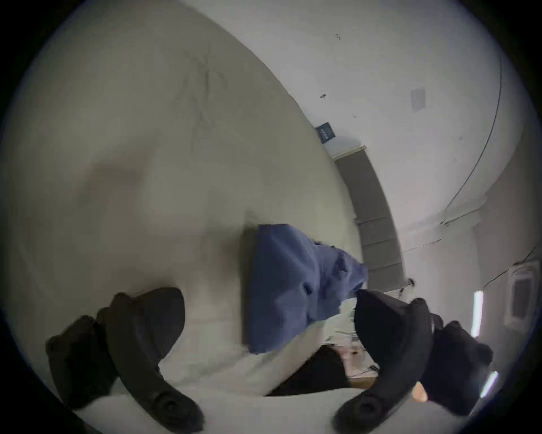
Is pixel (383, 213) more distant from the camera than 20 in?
Yep.
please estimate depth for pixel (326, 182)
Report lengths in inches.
24.5 in.
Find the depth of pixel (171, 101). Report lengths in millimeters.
111 mm.
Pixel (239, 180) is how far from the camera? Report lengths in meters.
0.174 m.
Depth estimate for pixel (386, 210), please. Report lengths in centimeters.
92.2 cm.
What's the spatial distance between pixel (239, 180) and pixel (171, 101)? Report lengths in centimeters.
11.7 cm.
